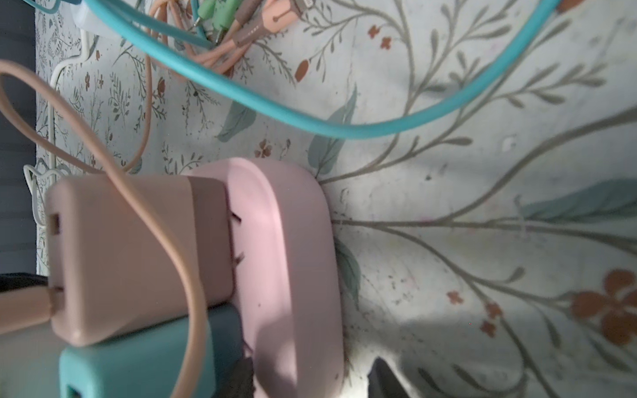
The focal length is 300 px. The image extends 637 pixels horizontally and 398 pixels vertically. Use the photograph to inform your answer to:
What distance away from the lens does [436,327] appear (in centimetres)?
9.2

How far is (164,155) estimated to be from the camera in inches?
7.98

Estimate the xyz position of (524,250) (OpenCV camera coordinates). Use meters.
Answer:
(0.053, 0.012, 0.078)

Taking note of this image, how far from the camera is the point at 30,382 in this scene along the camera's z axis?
81mm

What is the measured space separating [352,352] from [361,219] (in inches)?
1.84

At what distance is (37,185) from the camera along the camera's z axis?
0.481m

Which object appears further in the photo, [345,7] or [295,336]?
[345,7]

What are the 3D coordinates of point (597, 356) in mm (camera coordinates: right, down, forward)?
(64, 34, 70)

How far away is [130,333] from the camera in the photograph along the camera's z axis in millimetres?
81

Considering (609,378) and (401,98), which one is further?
(401,98)

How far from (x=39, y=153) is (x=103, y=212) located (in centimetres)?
56.6

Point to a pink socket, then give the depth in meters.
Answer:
(291, 267), 0.092 meters

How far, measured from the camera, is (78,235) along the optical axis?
74mm

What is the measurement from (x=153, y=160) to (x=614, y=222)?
0.236 meters

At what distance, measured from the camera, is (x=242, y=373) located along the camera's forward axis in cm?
8.2

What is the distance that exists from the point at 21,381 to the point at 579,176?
152 millimetres

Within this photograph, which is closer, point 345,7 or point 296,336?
point 296,336

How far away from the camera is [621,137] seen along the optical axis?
6.7 centimetres
